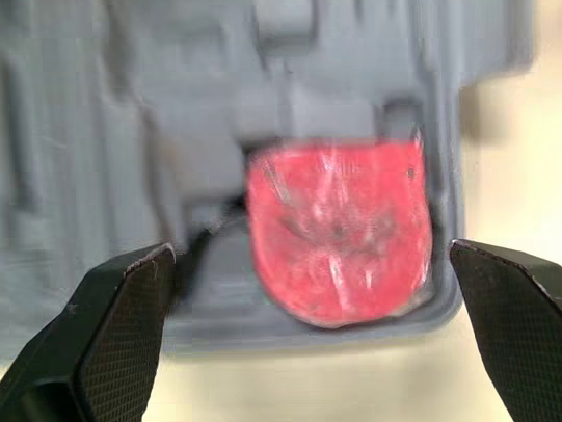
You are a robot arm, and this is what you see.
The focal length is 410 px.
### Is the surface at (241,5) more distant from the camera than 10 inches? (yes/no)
No

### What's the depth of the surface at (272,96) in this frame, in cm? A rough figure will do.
Its depth is about 14 centimetres.

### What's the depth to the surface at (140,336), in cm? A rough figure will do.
About 8 centimetres from the camera.

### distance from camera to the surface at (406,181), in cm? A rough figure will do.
13 centimetres from the camera.

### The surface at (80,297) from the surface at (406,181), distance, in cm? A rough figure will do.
Somewhere around 10 centimetres.

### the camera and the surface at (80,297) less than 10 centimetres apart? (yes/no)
Yes

